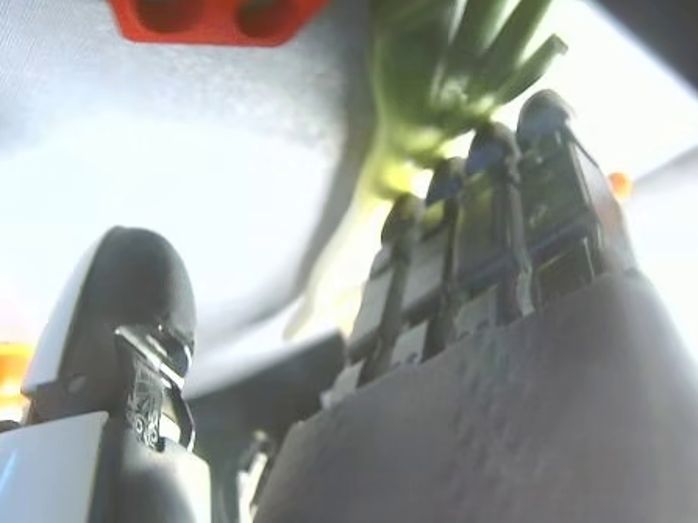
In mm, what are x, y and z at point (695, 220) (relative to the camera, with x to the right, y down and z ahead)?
(330, -39, 464)

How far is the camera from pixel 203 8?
96 mm

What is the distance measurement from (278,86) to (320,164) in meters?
0.056

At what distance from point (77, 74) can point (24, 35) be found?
14mm

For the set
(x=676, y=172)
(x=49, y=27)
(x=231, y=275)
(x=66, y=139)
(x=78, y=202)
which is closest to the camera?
(x=49, y=27)

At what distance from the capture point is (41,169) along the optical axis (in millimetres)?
139

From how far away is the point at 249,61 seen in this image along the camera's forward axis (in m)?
0.126

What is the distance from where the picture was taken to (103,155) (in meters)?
0.142

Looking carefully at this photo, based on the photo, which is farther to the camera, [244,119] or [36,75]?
[244,119]

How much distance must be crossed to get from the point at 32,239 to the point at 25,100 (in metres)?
0.074

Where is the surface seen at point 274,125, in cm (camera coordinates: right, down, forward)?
(-2.3, -4.2, 15.8)

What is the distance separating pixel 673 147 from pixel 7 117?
0.449 metres

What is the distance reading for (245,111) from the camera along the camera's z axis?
0.146 meters

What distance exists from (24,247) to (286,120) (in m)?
0.100

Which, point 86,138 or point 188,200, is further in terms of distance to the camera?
point 188,200

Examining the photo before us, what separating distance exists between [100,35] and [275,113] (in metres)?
0.055

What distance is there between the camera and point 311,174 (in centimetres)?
19.9

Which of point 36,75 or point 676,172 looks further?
point 676,172

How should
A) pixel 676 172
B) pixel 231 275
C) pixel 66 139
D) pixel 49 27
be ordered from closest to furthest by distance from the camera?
pixel 49 27
pixel 66 139
pixel 231 275
pixel 676 172

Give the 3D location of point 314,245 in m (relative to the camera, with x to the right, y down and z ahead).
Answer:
(-0.019, -0.009, 0.288)

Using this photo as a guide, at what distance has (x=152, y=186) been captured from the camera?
0.167m

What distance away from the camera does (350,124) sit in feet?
0.561

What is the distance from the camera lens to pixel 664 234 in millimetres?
483
